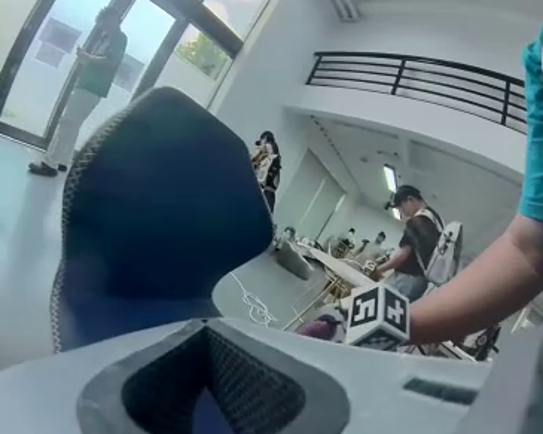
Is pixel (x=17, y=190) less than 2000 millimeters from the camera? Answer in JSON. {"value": true}
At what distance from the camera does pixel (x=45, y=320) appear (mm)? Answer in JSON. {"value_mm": 520}
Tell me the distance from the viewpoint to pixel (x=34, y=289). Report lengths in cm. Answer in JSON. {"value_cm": 56.8}
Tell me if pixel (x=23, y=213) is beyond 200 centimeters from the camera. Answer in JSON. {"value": false}
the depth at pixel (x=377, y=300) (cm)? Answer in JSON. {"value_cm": 31.3}
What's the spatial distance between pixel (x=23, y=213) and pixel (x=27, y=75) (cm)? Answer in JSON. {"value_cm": 200.5}
